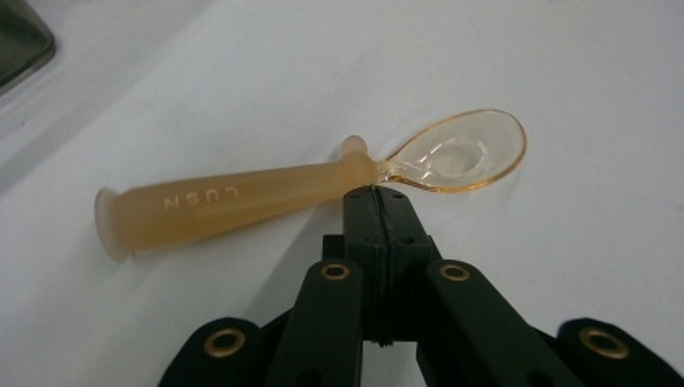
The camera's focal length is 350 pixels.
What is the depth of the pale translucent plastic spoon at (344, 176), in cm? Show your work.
Real size ≈ 15.2 cm
Opposite edges: (97, 228), (525, 139)
Apparent size = √((525 − 97)² + (228 − 139)²) = 437 px
Depth = focal length × real size / apparent size = 350 × 15.2 / 437 = 12.2 cm
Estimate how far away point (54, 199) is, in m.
0.110
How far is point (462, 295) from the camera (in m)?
0.064
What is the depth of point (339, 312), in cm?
6.0
